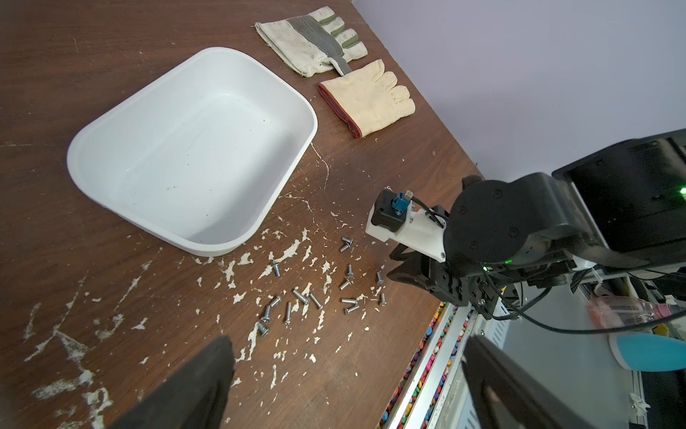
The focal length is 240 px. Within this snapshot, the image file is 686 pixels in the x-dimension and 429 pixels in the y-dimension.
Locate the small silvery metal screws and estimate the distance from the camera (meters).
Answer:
[300,296], 0.296 meters

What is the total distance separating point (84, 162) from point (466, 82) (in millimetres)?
725

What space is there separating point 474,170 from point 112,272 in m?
0.718

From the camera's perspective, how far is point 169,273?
245 millimetres

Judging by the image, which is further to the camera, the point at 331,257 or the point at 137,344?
the point at 331,257

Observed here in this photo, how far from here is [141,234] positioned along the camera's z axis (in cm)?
24.7

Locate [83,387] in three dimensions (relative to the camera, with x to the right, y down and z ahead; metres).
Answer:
(-0.209, 0.131, 0.191)

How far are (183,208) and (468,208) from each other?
11.29 inches

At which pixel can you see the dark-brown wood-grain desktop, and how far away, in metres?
(110, 55), 0.300 metres

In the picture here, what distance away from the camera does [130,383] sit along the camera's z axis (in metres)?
0.204

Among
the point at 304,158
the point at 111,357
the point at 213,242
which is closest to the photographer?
the point at 111,357

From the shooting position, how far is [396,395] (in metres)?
0.316

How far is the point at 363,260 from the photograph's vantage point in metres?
0.364

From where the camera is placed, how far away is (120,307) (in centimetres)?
21.9

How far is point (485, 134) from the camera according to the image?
2.124ft

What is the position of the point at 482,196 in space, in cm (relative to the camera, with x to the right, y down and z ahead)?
(8.6, -0.9, 15.1)

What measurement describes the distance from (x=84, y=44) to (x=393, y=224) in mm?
418

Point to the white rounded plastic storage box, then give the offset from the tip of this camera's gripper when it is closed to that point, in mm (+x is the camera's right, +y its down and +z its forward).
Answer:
(193,148), offset (-192, -124, 207)

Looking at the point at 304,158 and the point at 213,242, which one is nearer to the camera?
the point at 213,242

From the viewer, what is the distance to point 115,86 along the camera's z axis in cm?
28.9
